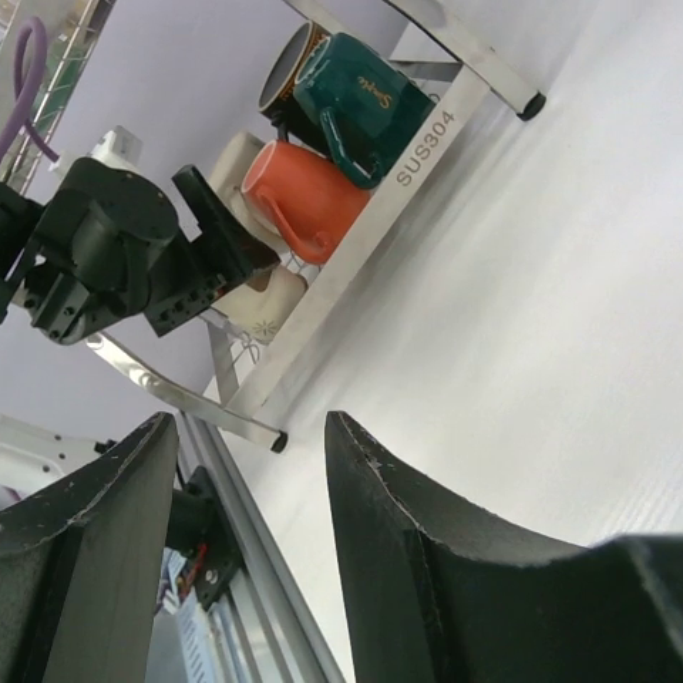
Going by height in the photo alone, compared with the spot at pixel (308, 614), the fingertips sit higher.
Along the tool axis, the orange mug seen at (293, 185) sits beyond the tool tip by 13.6 inches.
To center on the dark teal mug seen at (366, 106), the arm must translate right.
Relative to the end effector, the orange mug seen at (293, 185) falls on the right.
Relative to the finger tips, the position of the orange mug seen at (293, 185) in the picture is higher.
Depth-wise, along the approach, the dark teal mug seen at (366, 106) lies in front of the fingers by 14.6 inches.
